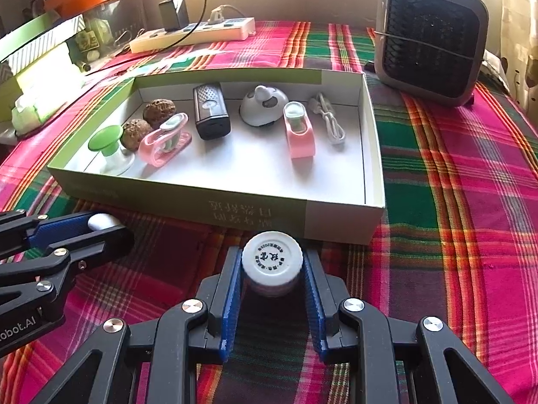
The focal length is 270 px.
Input: Find the distance between the white round cap at (272, 258) and the camera. Use cm. Tell me briefly.
Output: Maybe 11 centimeters.
Input: Is the white round cap at (272, 258) more than 1.1 centimeters in width? Yes or no?
Output: Yes.
